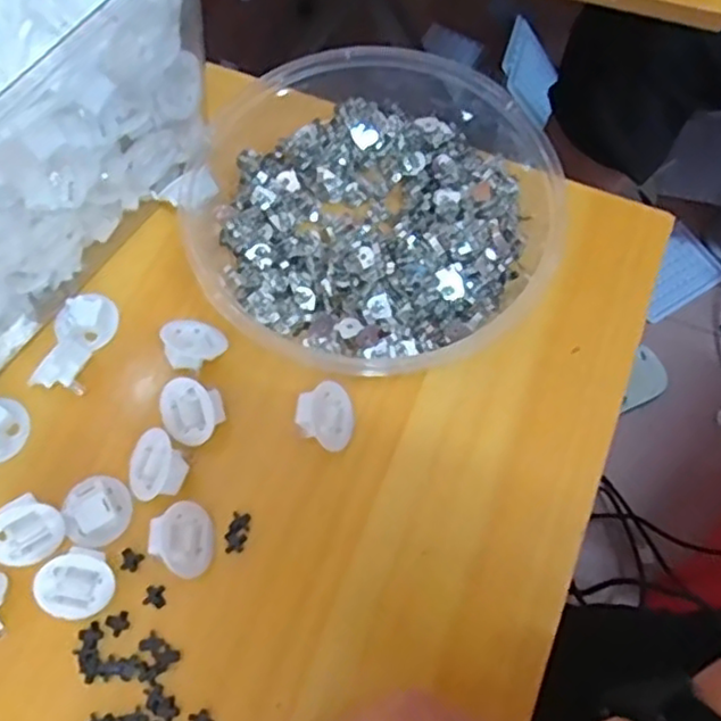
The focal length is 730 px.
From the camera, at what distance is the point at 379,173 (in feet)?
1.33

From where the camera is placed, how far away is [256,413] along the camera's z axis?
36.3 cm

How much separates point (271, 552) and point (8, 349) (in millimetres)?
169

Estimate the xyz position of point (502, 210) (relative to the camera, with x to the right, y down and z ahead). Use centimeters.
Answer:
(7.2, -7.6, 37.1)

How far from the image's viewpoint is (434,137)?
1.321 ft

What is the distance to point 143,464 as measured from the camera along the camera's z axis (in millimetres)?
346

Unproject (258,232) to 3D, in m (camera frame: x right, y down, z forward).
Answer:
(-0.054, -0.068, 0.386)

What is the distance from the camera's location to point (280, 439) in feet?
1.18

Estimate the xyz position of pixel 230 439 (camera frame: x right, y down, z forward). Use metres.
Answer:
(-0.064, 0.038, 0.358)

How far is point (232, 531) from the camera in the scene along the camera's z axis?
13.49 inches

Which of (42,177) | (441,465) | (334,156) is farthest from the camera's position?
(334,156)

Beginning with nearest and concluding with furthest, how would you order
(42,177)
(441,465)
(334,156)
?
(42,177), (441,465), (334,156)

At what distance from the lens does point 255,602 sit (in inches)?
13.22

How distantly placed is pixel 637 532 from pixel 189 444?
0.60m

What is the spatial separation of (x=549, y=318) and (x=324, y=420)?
0.440 feet

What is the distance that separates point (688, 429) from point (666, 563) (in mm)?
180

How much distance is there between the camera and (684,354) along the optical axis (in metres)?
0.89

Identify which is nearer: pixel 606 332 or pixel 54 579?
pixel 54 579

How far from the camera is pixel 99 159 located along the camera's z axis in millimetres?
342

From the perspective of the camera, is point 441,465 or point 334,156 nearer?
point 441,465

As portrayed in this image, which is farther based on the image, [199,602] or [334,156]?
[334,156]

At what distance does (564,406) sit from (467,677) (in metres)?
0.14

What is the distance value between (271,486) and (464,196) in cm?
17.8
